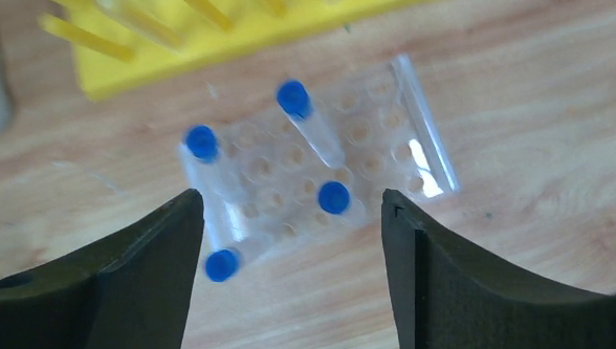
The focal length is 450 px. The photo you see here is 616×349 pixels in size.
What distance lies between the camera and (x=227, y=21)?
25.3cm

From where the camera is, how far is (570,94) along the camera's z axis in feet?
0.812

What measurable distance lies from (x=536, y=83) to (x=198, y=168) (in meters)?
0.205

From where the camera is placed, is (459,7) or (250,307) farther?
(250,307)

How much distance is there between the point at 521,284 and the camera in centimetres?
7.4

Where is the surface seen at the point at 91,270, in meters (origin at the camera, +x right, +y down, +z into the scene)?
(-0.039, 0.017, 0.083)

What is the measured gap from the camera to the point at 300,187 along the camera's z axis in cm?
26.9

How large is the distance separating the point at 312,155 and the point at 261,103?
45 mm

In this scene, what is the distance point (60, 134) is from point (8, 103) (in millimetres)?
40

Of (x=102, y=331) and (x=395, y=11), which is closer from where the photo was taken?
(x=102, y=331)

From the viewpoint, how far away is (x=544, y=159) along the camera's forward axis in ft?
0.822

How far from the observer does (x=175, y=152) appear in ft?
0.925

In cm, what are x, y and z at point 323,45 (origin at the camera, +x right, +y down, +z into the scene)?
(0.9, -7.8, 26.7)

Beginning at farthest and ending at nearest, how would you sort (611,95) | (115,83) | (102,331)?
(115,83)
(611,95)
(102,331)

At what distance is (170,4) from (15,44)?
11.9 cm

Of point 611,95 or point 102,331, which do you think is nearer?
point 102,331

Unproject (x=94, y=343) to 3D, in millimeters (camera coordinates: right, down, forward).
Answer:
(-35, 28, 76)

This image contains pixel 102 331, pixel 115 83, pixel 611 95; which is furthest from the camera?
pixel 115 83

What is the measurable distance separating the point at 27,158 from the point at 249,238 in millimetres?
160

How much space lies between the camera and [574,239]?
0.249 metres

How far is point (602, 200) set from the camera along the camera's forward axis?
0.247 m

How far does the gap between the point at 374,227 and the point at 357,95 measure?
7.8 centimetres

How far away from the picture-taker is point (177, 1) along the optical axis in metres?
0.265
